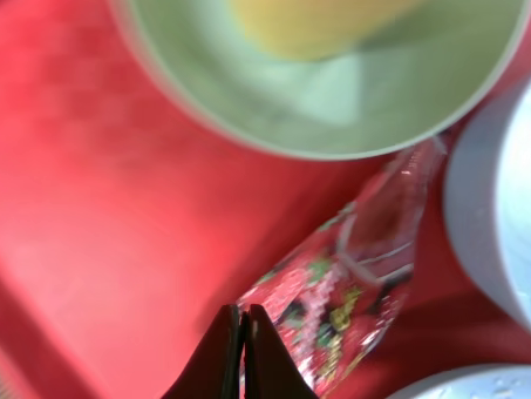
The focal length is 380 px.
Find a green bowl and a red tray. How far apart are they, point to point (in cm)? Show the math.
Green bowl: at (345, 107), depth ≈ 15.0 cm
Red tray: at (95, 218), depth ≈ 15.1 cm
Difference in the image plane ≈ 10.8 cm
Depth difference = 15.1 - 15.0 = 0.1 cm
Straight-line distance = √(difference in the image plane² + depth difference²) = √(10.8² + 0.1²) = 10.8 cm
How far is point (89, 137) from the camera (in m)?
0.15
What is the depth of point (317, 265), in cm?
14.9
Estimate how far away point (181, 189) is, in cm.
15.2
